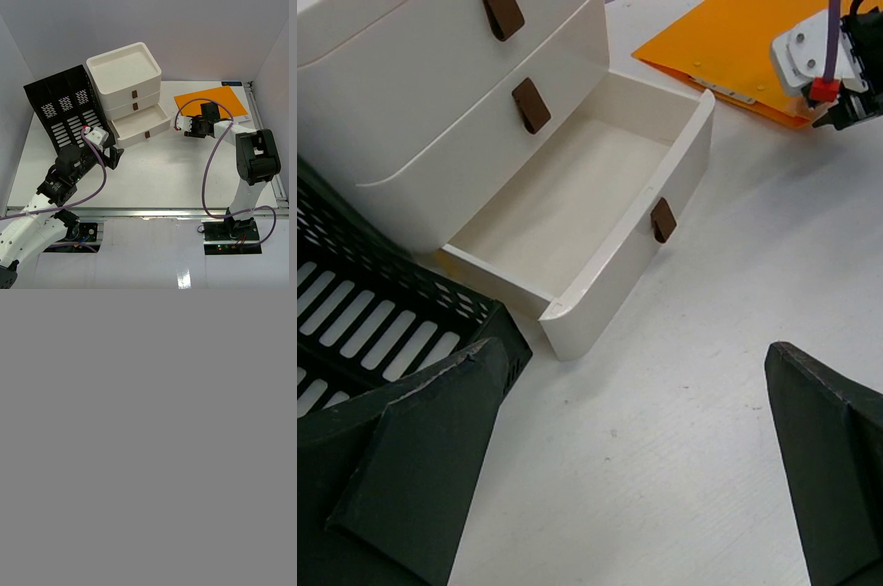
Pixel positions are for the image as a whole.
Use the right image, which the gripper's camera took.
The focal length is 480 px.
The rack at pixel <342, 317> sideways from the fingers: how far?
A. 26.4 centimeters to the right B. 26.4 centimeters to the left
B
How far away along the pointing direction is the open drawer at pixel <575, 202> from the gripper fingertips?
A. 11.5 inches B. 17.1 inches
A
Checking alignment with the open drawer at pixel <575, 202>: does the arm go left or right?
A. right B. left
B
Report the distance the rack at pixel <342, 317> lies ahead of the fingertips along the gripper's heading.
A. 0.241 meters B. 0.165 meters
B
